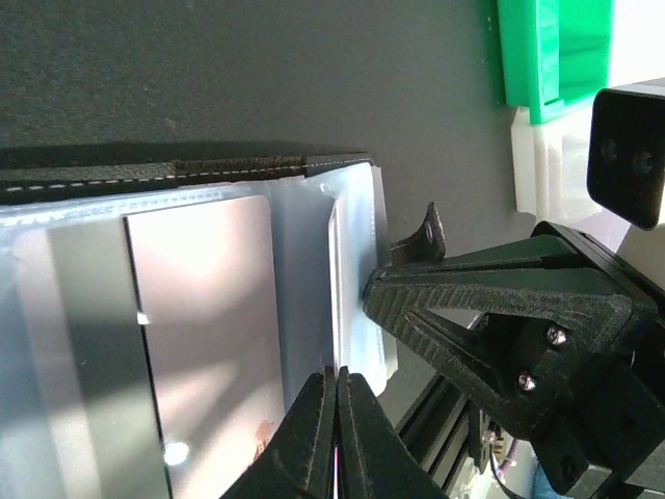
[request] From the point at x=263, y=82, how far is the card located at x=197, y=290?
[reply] 6.2 cm
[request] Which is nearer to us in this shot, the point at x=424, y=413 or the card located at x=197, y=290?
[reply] the card located at x=197, y=290
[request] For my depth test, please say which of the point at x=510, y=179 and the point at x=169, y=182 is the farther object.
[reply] the point at x=510, y=179
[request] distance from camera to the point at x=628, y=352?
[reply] 12.6 cm
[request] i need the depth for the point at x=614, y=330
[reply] 12.3 cm
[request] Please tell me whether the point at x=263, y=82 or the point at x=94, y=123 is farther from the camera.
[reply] the point at x=263, y=82
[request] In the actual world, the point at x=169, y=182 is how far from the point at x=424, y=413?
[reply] 21.5 cm
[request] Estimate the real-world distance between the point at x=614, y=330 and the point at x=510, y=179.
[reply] 30.7 cm
